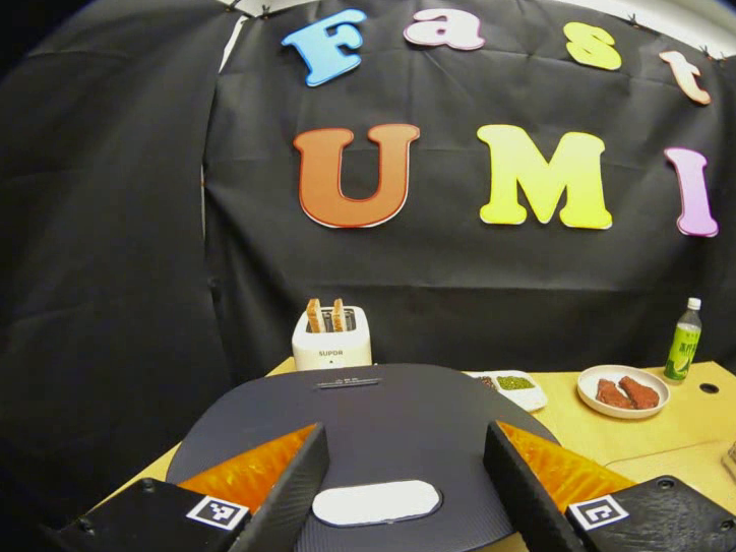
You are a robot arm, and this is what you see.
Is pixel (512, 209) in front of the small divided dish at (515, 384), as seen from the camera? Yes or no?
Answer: No
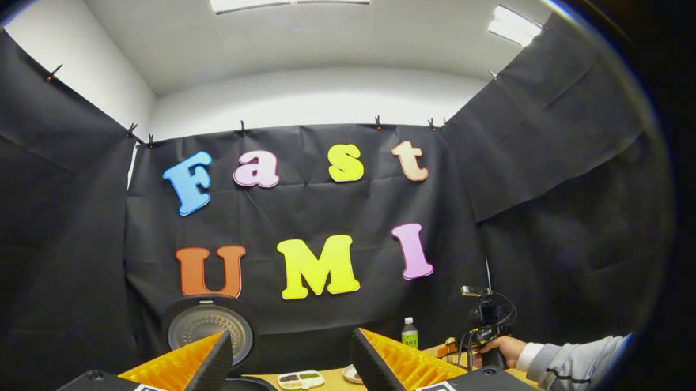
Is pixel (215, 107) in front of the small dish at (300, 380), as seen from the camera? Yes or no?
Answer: No
